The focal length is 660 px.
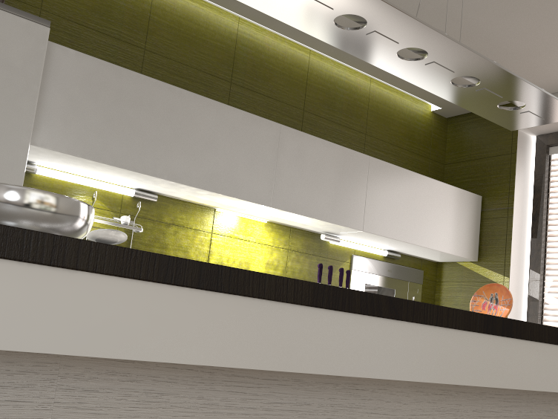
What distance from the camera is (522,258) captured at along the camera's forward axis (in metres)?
4.20

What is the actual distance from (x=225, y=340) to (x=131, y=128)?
1.74 meters

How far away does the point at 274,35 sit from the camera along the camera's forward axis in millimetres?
3800

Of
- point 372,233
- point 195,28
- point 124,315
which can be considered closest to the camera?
point 124,315

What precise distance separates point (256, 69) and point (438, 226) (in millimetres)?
1463

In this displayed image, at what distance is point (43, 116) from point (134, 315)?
1.67 metres

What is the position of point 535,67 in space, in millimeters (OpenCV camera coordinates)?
(1452, -799, 3799)

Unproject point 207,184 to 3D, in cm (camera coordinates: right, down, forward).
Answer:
(-33, -11, 304)

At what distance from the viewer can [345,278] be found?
4.00 m

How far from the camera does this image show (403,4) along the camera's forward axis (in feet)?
10.7

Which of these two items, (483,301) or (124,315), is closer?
(124,315)

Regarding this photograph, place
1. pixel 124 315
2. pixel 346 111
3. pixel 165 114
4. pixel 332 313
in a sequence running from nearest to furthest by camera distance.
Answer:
pixel 124 315 → pixel 332 313 → pixel 165 114 → pixel 346 111

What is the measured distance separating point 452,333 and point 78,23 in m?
2.27

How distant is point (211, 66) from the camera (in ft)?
11.5

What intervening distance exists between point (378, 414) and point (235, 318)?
28.4 inches

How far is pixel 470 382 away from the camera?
68.8 inches

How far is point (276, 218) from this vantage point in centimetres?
356

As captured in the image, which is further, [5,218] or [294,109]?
[294,109]

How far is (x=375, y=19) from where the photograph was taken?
2.03m

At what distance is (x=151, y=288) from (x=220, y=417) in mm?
462

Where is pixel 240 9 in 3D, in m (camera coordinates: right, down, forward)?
(-0.20, -1.05, 3.48)

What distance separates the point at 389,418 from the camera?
1839 mm
